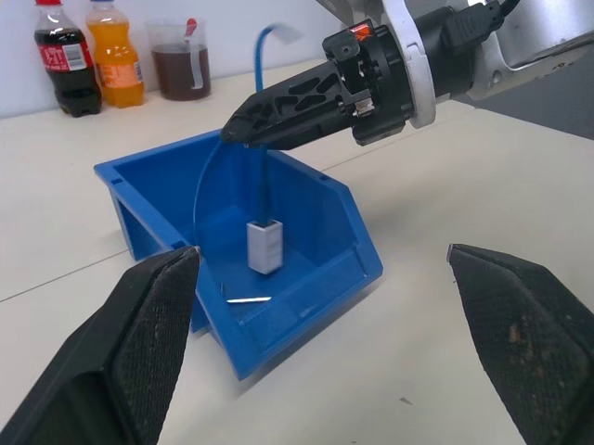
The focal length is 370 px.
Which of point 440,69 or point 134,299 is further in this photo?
point 440,69

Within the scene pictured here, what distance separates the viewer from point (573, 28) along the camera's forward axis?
6.76 inches

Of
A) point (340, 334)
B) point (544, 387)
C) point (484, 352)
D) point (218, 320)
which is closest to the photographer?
point (544, 387)

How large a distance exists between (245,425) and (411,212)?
0.25 meters

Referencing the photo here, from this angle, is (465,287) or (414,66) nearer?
(465,287)

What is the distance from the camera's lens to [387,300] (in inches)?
10.47

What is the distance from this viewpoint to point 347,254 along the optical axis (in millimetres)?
231

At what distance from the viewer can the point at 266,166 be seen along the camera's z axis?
0.26 meters

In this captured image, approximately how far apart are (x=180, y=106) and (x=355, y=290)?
0.49m

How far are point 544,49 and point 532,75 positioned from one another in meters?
0.02

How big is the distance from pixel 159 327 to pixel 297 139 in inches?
6.20

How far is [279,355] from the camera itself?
0.23m

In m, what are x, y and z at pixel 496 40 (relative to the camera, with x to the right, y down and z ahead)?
(0.101, -0.094, 0.184)

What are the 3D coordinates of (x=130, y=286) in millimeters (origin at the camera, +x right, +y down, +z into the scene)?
(-34, 13, 74)

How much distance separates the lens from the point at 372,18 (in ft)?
0.66

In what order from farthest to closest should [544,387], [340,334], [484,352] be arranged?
[340,334]
[484,352]
[544,387]

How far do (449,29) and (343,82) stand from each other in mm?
57

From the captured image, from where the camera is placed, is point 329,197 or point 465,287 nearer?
point 465,287

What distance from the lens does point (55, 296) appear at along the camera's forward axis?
26.3 cm

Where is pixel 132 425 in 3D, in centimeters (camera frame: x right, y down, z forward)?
(-2.8, 3.5, 6.2)

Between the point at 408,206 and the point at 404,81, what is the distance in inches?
7.82

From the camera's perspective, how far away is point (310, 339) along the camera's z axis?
0.24 m

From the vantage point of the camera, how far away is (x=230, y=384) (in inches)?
8.33
